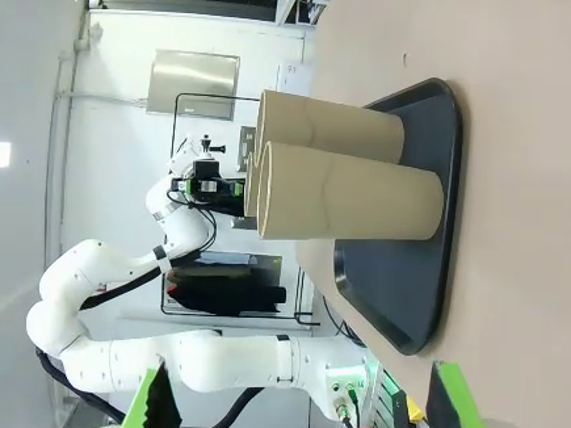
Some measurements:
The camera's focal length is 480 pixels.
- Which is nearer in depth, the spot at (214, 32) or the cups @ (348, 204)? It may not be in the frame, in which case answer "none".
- the cups @ (348, 204)
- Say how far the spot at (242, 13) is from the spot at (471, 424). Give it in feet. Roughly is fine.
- about 15 ft
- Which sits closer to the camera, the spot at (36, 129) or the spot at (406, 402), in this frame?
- the spot at (406, 402)
